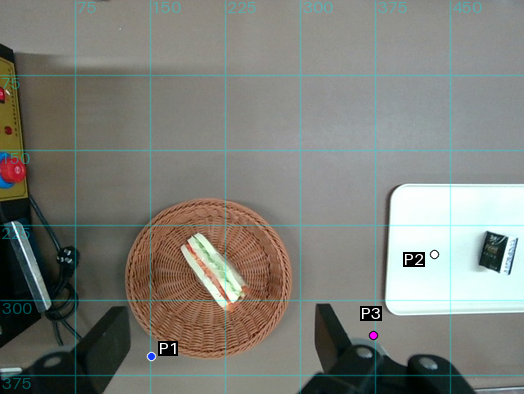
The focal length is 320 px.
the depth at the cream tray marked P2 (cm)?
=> Approximately 63.7 cm
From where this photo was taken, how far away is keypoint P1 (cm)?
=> Approximately 62.7 cm
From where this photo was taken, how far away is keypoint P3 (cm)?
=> Approximately 65.0 cm
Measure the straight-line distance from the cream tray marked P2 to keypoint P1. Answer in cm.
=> Approximately 60.1 cm
